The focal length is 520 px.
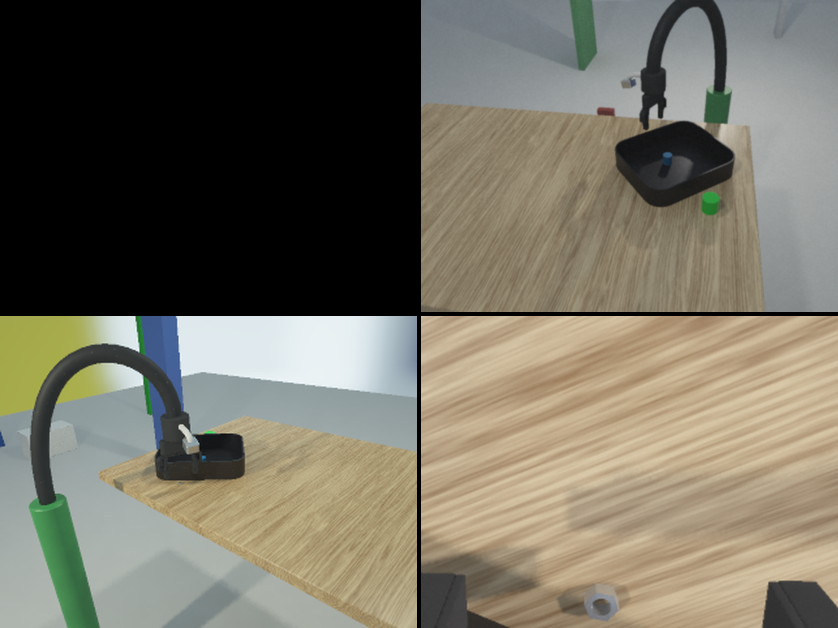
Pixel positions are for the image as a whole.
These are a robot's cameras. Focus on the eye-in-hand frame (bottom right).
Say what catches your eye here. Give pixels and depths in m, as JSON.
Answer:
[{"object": "nut", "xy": [601, 609], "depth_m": 0.174}]

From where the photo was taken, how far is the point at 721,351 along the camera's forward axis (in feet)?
0.47

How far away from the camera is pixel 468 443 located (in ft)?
0.49

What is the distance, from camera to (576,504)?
0.526ft

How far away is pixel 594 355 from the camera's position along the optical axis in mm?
142

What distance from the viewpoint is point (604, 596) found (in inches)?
6.61

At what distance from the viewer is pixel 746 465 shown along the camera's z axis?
0.16 metres

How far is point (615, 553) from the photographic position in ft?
0.55
